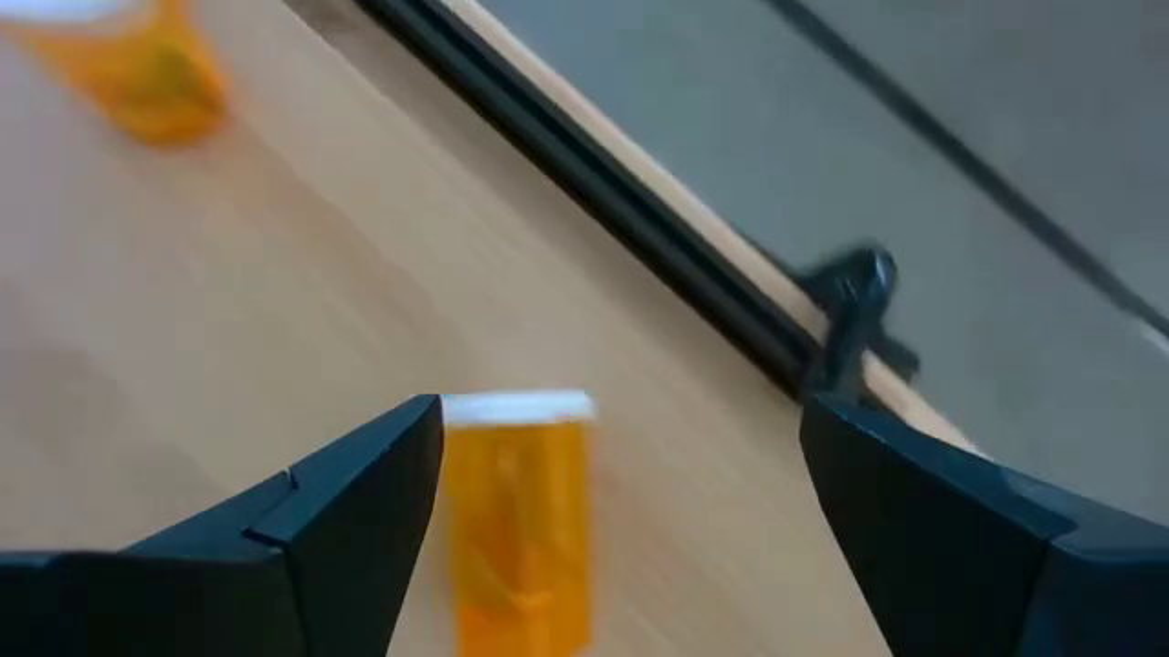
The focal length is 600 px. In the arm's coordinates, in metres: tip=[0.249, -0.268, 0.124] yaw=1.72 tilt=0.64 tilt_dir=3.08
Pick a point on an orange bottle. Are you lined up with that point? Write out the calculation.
Orange bottle: at (517, 431)
Spot straight below the gripper: (567, 461)
Error right in the picture ≈ -0.018 m
Error up in the picture ≈ 0.010 m
Picture right, in the arm's axes = (cos(yaw), sin(yaw)) = (cos(1.72), sin(1.72)) = (-0.149, 0.989)
Picture up, in the arm's axes = (-sin(yaw), cos(yaw)) = (-0.989, -0.149)
Move = error right * picture right + error up * picture up = -0.018 * (-0.149, 0.989) + 0.010 * (-0.989, -0.149) = (-0.007, -0.019) m
Goal = tip + move = (0.249, -0.268) + (-0.007, -0.019) = (0.242, -0.287) m
Length of the move = sqrt((-0.007)^2 + (-0.019)^2) = 0.02025 m
Lined up (within 0.02 m)? 0.02025 >= 0.02, so no
